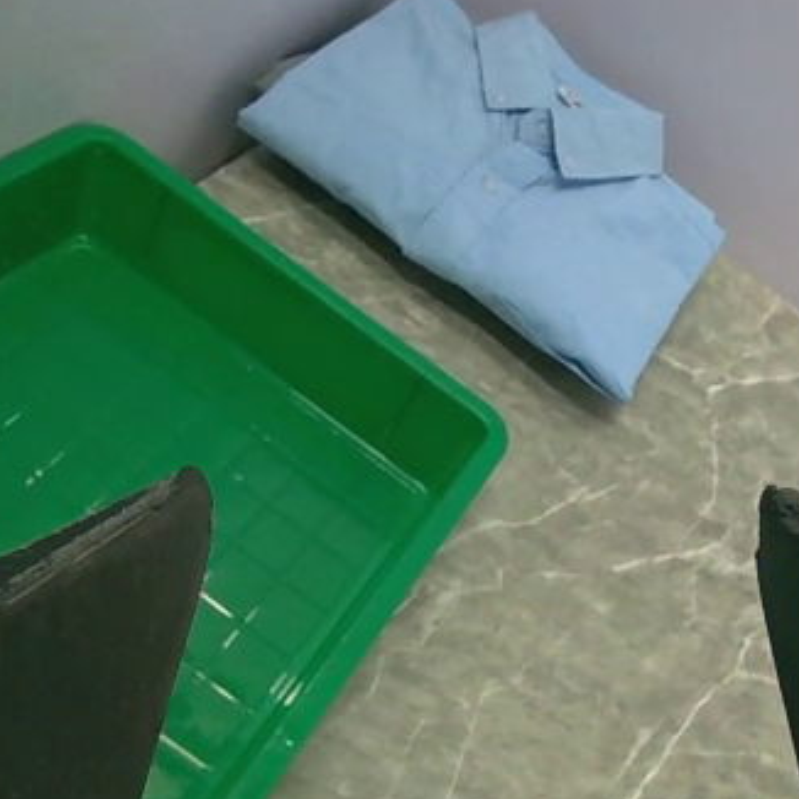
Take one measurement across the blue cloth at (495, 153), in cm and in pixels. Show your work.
True size ≈ 26.6 cm
Edges: (343, 37), (682, 296)
Apparent size = sqrt((682 - 343)^2 + (296 - 37)^2) = 427 px
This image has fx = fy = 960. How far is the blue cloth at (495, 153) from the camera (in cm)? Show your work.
Depth = focal length * true size / apparent size = 960 * 26.6 / 427 = 59.8 cm
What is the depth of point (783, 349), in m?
0.71
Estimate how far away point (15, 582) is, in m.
0.10
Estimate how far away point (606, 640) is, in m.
0.48
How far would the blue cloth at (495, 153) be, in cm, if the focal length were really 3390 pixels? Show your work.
Depth = focal length * true size / apparent size = 3390 * 26.6 / 427 = 211.2 cm
